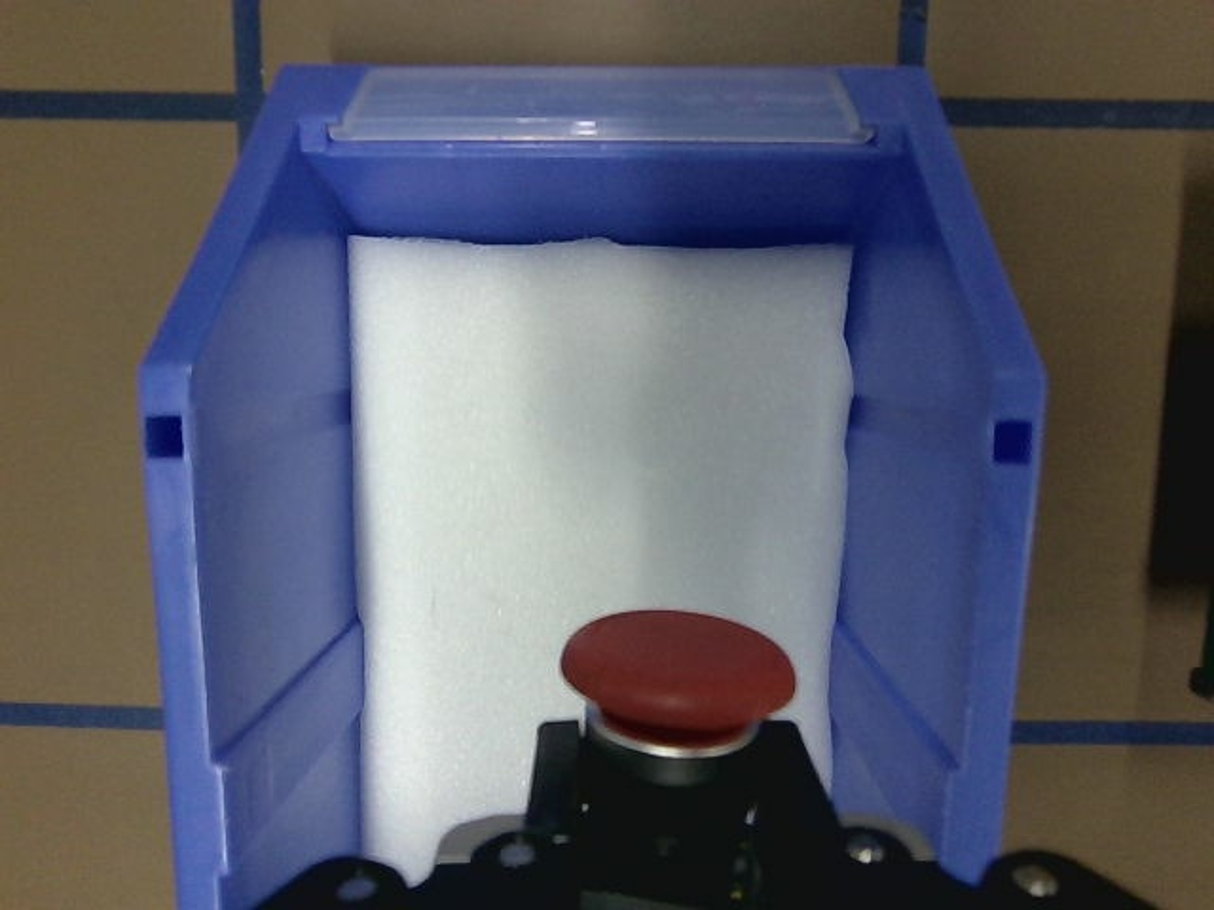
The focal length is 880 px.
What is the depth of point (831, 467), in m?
0.306
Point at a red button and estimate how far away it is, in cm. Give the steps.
Position in the image: (676, 677)
Opposite edges: (568, 678), (793, 678)
Size in the image = 793 - 568 = 225 px
Actual size ≈ 3.8 cm
Distance from the camera = focal length * actual size / size in the image = 880 * 3.8 / 225 = 14.9 cm
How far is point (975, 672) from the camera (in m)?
0.205
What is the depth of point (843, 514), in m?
0.309
